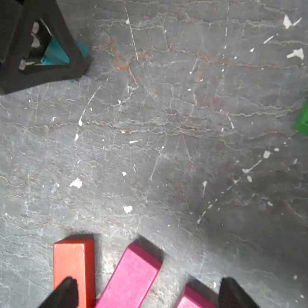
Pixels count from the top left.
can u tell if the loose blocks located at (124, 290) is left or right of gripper To reach the loose blocks located at (124, 290), the hand has to go left.
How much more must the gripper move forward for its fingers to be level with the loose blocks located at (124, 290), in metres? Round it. The loose blocks located at (124, 290) lies ahead of the gripper tips, along the gripper axis, by 0.04 meters.
